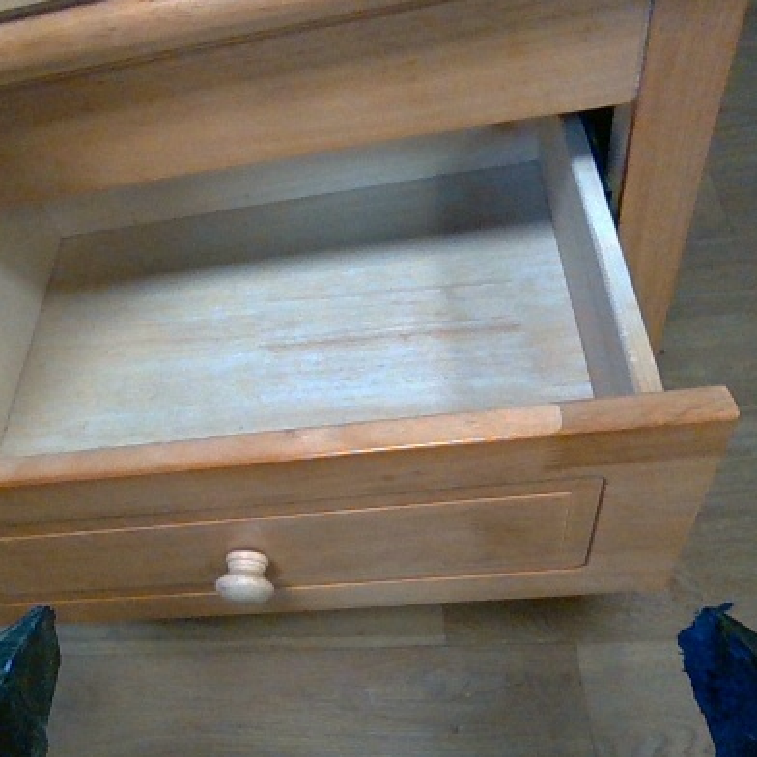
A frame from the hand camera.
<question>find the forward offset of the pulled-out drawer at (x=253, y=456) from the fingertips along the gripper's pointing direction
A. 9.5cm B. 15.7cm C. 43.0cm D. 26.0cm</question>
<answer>B.</answer>
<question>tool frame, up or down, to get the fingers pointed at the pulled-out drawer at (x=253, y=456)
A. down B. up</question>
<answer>A.</answer>
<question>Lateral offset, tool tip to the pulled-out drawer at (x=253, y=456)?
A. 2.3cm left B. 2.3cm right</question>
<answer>A.</answer>
